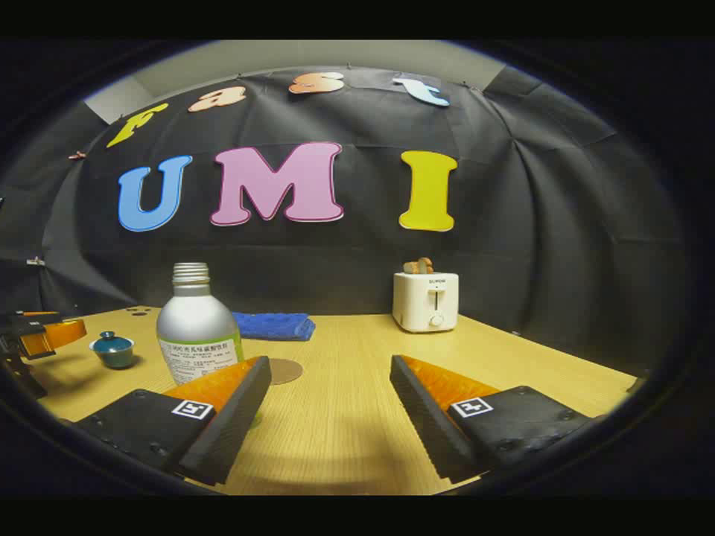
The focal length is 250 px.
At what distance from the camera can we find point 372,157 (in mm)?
592

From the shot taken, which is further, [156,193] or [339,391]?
[156,193]

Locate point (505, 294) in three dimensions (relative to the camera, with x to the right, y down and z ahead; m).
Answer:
(0.508, 0.096, 0.687)

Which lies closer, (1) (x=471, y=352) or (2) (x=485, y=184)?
(1) (x=471, y=352)

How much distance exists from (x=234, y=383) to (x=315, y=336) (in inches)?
16.00

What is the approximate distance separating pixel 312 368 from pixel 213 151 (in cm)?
70.1

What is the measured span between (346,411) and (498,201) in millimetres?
754

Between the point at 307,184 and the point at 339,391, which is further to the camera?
the point at 307,184

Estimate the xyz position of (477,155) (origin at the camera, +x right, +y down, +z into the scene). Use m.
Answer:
(0.398, -0.411, 0.611)

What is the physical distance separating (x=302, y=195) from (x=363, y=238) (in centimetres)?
21.0

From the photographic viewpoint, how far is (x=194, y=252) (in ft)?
1.846

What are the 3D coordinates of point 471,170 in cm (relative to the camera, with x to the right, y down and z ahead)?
(36.2, -34.3, 61.6)

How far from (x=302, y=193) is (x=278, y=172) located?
0.321 feet

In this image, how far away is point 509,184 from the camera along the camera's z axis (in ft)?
2.058

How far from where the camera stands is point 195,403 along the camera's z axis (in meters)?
0.066

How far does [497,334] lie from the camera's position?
1.467 ft

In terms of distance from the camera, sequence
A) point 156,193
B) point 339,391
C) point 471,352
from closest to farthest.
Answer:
1. point 339,391
2. point 471,352
3. point 156,193

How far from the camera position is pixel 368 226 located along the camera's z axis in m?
0.627

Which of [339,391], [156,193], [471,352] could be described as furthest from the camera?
[156,193]

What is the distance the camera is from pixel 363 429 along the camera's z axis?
18.3 centimetres

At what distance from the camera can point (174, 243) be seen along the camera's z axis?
21.06 inches

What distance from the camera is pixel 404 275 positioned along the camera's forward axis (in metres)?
0.548

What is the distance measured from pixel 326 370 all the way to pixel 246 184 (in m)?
0.558
